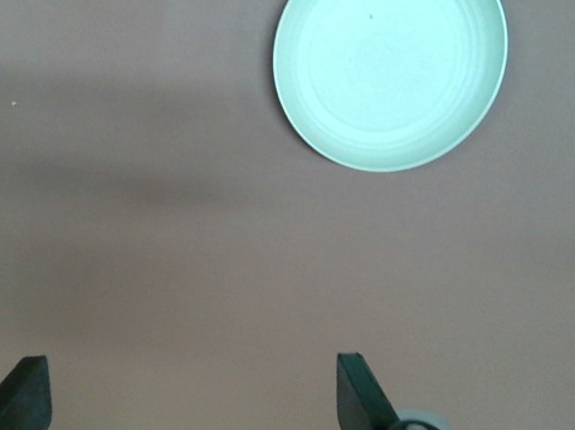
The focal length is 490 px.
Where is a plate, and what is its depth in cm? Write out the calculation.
Position in the image: (391, 45)
Opposite edges: (273, 52), (506, 52)
Size in pixels = 506 - 273 = 233 px
Physical size: about 22.3 cm
Depth = focal length * physical size / size in pixels = 490 * 22.3 / 233 = 46.9 cm
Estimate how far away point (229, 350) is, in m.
0.589
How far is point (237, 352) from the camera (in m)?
0.589
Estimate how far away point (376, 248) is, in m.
0.544
